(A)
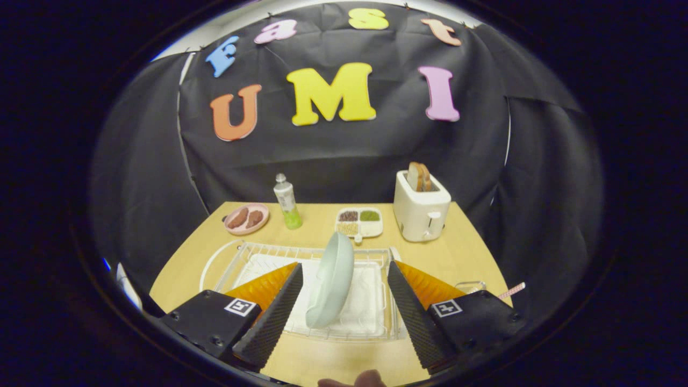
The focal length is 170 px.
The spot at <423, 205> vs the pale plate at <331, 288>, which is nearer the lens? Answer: pale plate at <331, 288>
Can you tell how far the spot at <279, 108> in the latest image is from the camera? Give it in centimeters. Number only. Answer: 62.1
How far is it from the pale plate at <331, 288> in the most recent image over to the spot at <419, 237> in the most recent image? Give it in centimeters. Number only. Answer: 37.8
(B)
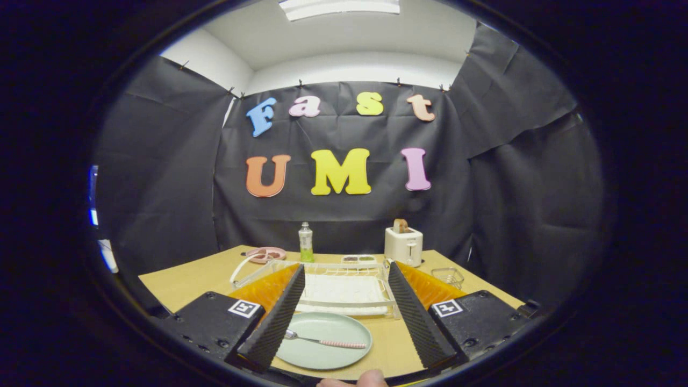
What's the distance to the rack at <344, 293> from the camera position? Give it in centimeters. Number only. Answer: 42.4
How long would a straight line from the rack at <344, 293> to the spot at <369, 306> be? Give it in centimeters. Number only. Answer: 16.6
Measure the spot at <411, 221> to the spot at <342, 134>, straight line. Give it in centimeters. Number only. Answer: 77.1
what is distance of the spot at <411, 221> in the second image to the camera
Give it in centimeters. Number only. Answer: 100.6
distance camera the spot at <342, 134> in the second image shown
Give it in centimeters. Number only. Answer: 105.5
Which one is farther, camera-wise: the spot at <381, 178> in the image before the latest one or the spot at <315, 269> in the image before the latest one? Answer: spot at <381, 178> in the image before the latest one
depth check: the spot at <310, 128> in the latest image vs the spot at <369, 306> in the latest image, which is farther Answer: spot at <310, 128> in the latest image
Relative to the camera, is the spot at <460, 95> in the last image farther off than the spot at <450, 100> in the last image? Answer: No.
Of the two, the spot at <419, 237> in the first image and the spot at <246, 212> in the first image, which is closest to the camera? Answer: spot at <419, 237> in the first image
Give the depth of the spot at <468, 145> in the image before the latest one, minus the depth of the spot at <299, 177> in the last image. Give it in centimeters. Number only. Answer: -35.8
